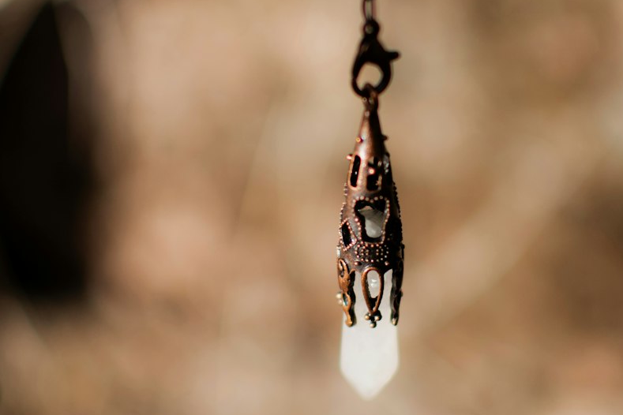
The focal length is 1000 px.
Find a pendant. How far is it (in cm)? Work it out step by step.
Pixel: (369, 241)
Opposite edges: (369, 397), (373, 20)
Size in the image = √((373 − 369)² + (397 − 20)²) = 377 px
Actual size ≈ 5.3 cm
Depth = focal length × actual size ÷ size in the image = 1000 × 5.3 ÷ 377 = 14.1 cm
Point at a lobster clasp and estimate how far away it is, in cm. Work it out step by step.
Pixel: (372, 58)
Opposite edges: (369, 97), (373, 19)
Size in the image = √((373 − 369)² + (97 − 19)²) = 78 px
Actual size ≈ 1.1 cm
Depth = focal length × actual size ÷ size in the image = 1000 × 1.1 ÷ 78 = 14.1 cm
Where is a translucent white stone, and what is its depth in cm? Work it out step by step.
Pixel: (369, 345)
Opposite edges: (365, 397), (374, 276)
Size in the image = √((374 − 365)² + (397 − 276)²) = 121 px
Actual size ≈ 1.8 cm
Depth = focal length × actual size ÷ size in the image = 1000 × 1.8 ÷ 121 = 14.9 cm
